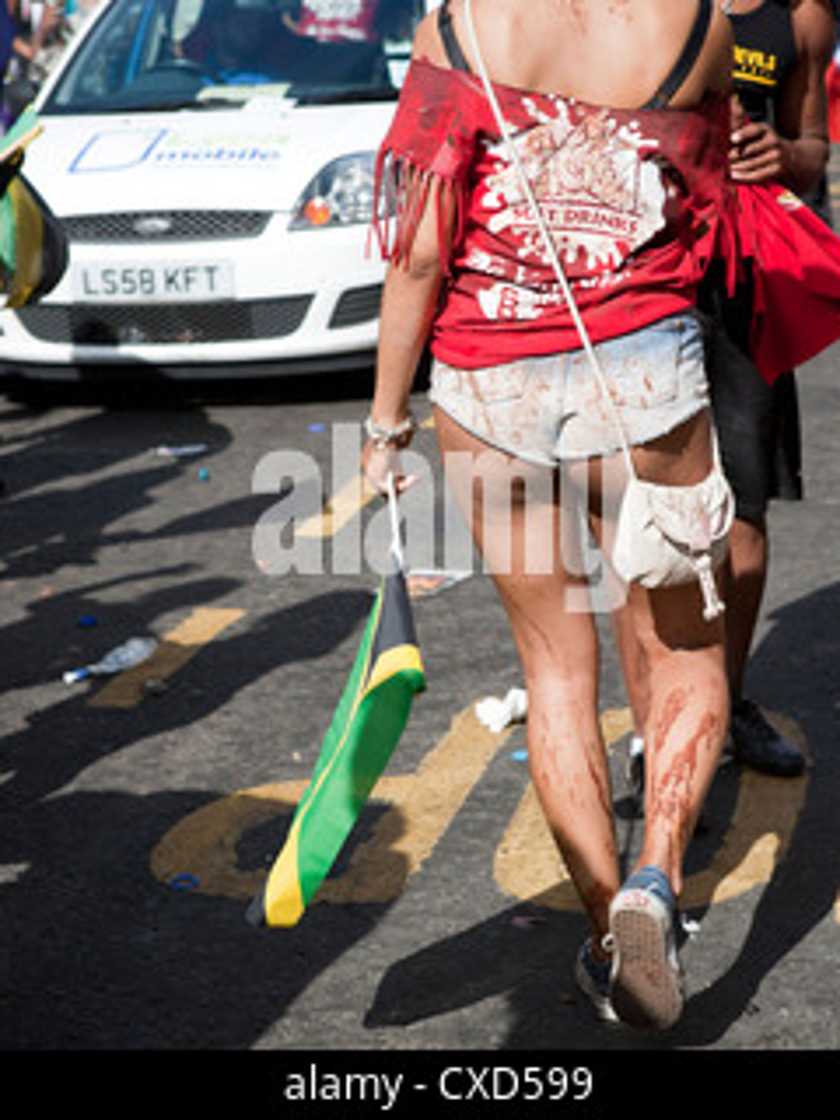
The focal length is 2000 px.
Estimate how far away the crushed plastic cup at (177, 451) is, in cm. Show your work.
Endpoints: (152, 452), (208, 449)
True size ≈ 22.3 cm
Size in pixels = √((208 - 152)² + (452 - 449)²) = 56 px
Distance from the camera = focal length · true size / size in pixels = 2000 · 22.3 / 56 = 796.4 cm
